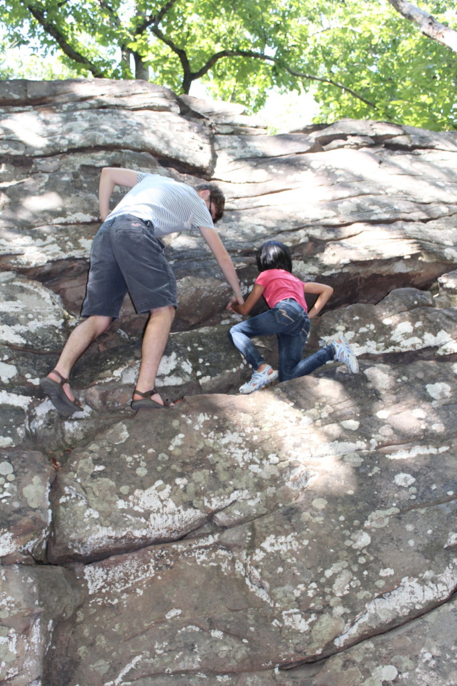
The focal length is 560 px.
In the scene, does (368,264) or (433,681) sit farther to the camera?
(368,264)

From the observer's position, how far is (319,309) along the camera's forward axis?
5.73 meters

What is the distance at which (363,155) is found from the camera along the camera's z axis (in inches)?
314

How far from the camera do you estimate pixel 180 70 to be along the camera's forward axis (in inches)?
591

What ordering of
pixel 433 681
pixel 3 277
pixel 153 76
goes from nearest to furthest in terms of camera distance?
pixel 433 681 → pixel 3 277 → pixel 153 76

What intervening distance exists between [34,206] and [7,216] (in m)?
0.33

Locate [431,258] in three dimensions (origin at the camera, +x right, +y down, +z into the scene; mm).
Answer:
(2337, -970, 6441)

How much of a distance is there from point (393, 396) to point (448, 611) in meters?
1.80

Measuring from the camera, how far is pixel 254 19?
1336cm

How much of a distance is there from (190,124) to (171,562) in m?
6.17

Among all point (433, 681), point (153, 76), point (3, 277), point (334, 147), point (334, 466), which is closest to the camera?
point (433, 681)

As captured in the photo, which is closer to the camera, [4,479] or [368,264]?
[4,479]

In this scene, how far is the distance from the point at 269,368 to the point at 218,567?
1.87m

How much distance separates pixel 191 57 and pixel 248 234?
10.2 meters

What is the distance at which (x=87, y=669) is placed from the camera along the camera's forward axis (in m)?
3.59

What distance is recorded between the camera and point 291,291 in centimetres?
539

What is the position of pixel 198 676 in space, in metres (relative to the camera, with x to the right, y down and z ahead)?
(-0.19, 2.12, 3.55)

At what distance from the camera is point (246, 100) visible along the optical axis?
16.8 metres

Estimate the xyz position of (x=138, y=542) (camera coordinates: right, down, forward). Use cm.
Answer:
(-65, 144, 404)

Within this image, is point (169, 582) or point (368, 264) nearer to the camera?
point (169, 582)

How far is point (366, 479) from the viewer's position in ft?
14.0

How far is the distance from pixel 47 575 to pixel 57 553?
7.6 inches

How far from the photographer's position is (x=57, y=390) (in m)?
4.43
